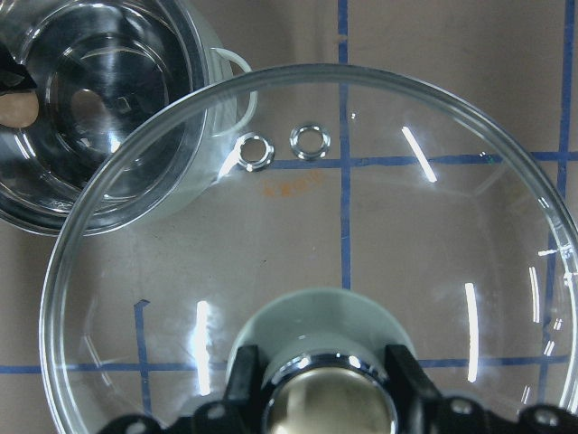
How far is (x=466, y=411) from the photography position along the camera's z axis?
4.23 inches

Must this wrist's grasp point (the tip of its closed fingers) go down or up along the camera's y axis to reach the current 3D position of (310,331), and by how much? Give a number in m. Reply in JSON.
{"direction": "up", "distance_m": 0.020}

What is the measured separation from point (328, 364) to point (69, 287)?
0.420ft

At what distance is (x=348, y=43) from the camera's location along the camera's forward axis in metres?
0.443

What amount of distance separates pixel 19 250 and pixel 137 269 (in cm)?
14.1

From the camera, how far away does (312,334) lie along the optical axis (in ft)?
0.463

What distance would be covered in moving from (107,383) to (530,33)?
2.036ft

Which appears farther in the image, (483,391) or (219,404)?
(483,391)

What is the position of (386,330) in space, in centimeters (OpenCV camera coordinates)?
(3.3, 4.2, 15.0)

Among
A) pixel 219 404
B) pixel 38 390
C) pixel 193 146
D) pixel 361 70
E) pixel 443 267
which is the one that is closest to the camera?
pixel 219 404

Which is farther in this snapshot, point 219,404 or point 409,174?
point 409,174

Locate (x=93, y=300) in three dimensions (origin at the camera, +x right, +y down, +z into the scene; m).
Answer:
(-0.237, 0.102, 0.491)

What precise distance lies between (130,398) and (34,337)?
0.136 meters

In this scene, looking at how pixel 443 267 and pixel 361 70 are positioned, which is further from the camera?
pixel 443 267

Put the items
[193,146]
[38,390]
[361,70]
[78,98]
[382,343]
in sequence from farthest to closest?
[38,390]
[78,98]
[193,146]
[361,70]
[382,343]

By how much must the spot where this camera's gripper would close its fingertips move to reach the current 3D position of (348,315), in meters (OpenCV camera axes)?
(0.008, -0.025, -0.014)

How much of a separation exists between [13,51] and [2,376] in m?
0.384

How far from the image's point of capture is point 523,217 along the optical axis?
459 millimetres

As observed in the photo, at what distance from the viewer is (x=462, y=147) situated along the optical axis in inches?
17.80

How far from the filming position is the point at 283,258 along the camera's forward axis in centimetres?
47.8

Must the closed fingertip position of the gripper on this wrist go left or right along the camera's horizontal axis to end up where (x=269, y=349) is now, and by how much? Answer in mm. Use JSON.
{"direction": "left", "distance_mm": 19}

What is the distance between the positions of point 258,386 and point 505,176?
410 mm

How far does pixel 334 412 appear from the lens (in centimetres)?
12.0

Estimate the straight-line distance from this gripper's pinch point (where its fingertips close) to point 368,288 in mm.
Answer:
330

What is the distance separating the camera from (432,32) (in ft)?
1.439

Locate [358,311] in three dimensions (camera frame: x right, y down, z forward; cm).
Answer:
(2.2, 3.4, 14.8)

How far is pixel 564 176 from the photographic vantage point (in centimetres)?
45.6
